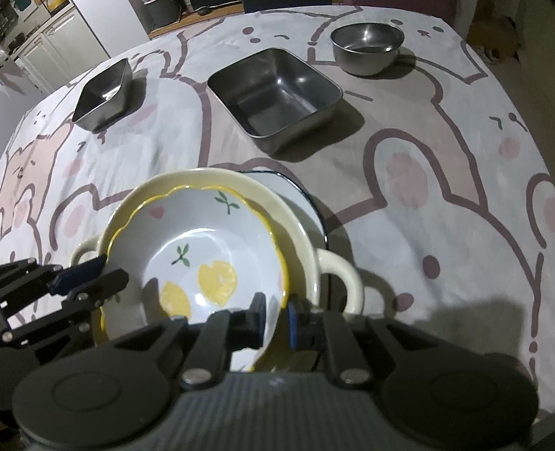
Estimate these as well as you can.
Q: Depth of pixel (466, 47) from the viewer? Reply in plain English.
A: Looking through the camera, pixel (466, 47) is about 31.3 centimetres away.
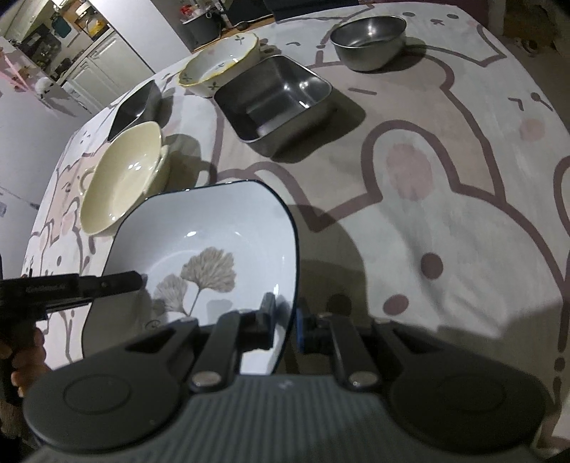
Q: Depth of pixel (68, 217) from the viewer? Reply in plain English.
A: Looking through the camera, pixel (68, 217) is about 43.0 centimetres away.
